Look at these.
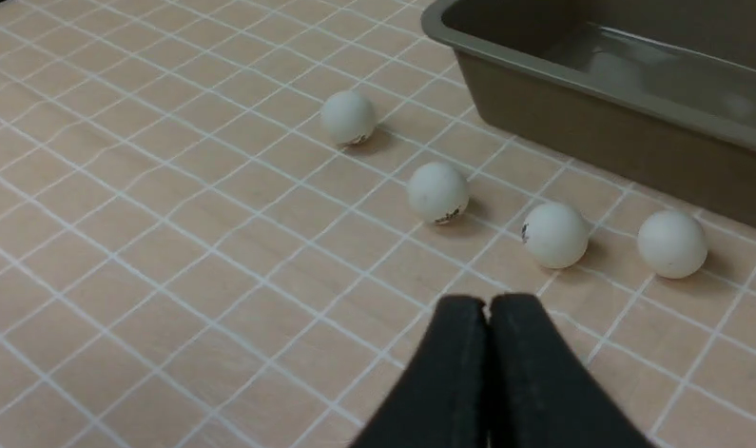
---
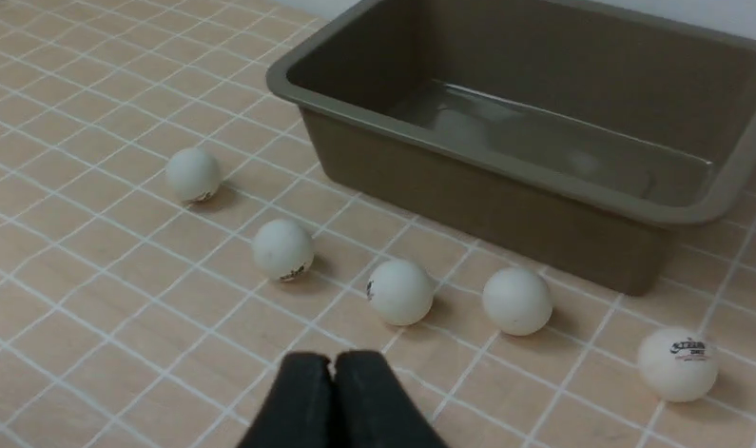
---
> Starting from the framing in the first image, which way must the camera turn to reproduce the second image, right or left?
right
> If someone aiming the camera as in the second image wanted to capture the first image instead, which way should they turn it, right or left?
left
